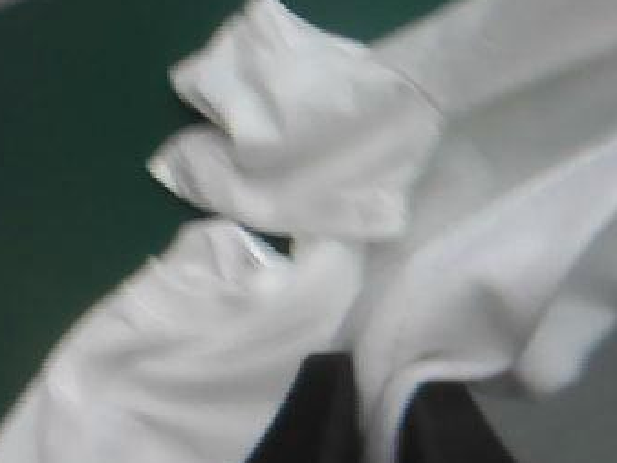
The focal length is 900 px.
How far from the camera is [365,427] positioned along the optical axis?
0.104 meters

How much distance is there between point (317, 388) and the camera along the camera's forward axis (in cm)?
10.5

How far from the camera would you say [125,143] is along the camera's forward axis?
56.6cm

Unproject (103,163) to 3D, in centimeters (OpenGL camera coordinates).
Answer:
(-12.5, 4.2, -56.4)

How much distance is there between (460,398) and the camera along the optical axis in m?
0.102

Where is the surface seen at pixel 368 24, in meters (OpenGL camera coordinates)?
(0.037, 0.127, -0.548)

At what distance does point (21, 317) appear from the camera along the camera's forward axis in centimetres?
53.4

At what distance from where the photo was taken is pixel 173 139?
1.826 ft

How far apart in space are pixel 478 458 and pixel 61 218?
1.624ft

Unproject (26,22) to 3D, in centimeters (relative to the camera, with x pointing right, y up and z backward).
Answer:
(-19.1, 14.3, -63.1)

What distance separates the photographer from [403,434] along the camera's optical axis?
102 millimetres

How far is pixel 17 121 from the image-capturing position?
0.597 meters

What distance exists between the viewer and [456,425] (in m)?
0.095
